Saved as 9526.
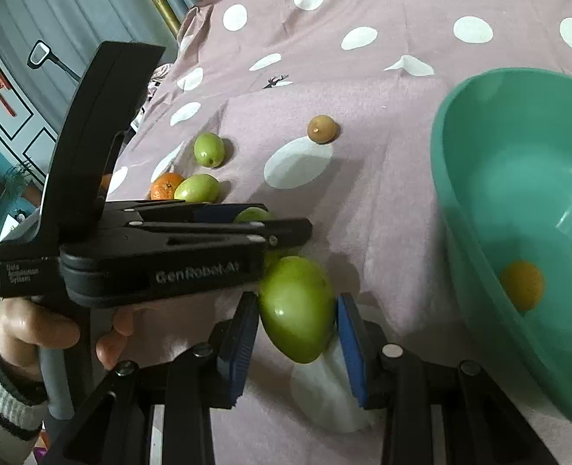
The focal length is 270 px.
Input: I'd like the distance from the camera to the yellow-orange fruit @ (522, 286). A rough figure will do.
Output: 9 cm
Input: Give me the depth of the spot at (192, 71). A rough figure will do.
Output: 54 cm
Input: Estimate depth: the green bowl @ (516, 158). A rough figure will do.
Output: 13 cm
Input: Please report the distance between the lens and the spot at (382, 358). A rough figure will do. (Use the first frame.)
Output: 7 cm
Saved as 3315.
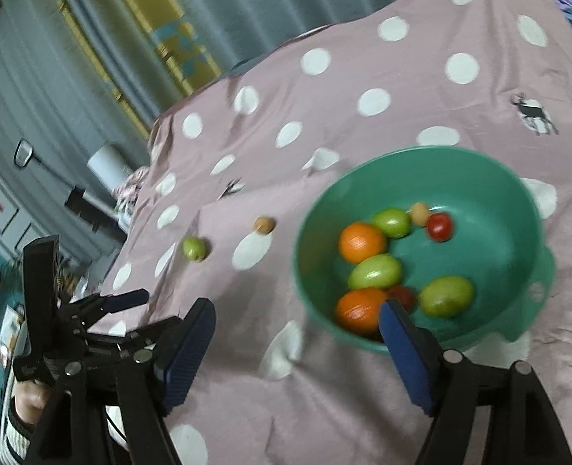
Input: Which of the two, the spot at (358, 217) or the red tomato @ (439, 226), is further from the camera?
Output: the spot at (358, 217)
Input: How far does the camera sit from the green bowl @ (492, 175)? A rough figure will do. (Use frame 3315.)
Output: 18 cm
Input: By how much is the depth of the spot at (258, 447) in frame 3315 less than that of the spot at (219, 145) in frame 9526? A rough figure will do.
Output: 11 cm
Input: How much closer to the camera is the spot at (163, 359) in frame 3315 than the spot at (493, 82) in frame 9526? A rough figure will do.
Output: 3 cm
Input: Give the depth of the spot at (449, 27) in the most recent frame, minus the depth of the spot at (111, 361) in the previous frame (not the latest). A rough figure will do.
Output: 23 cm
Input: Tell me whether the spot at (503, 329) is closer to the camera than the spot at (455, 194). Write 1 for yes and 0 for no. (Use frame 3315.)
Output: 1
